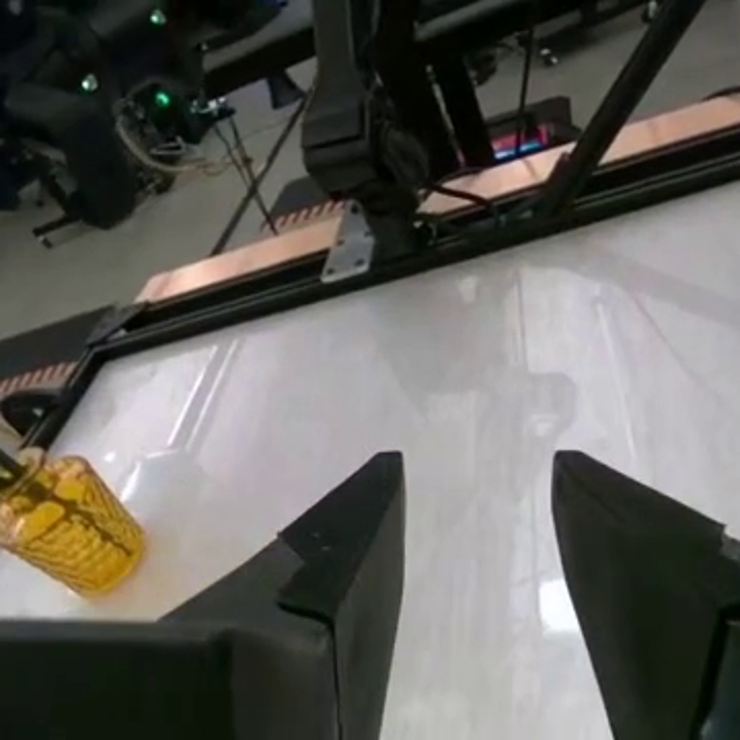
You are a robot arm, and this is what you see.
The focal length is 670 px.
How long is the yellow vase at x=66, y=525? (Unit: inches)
~3.9 inches.

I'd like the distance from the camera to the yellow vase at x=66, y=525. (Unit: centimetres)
~44.1 centimetres.

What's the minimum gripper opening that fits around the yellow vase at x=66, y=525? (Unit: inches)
~2.8 inches.

